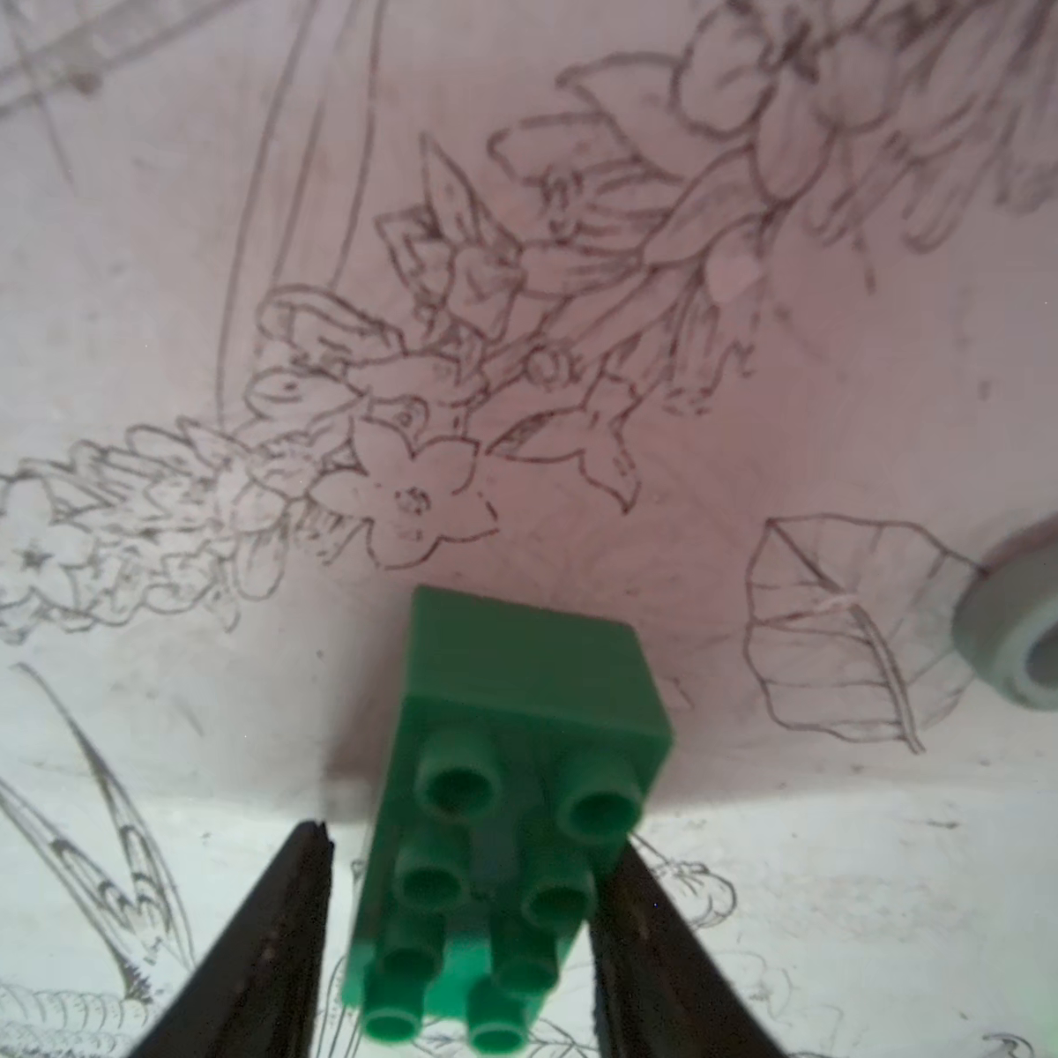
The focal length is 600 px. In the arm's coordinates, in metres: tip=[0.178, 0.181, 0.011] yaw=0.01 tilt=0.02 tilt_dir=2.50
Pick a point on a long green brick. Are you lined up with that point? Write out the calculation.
Long green brick: at (519, 733)
Going straight down, the gripper lands at: (458, 856)
Error right in the picture ~ 0.007 m
Error up in the picture ~ 0.035 m
Picture right, in the arm's axes = (cos(yaw), sin(yaw)) = (cos(0.01), sin(0.01)) = (1.000, 0.010)
Picture up, in the arm's axes = (-sin(yaw), cos(yaw)) = (-0.010, 1.000)
Move = error right * picture right + error up * picture up = 0.007 * (1.000, 0.010) + 0.035 * (-0.010, 1.000) = (0.007, 0.035) m
New position = tip + move = (0.178, 0.181) + (0.007, 0.035) = (0.185, 0.216) m
Length of the move = sqrt(0.007**2 + 0.035**2) = 0.036 m
Lined up (within 0.02 m)? 0.036 >= 0.02, so no
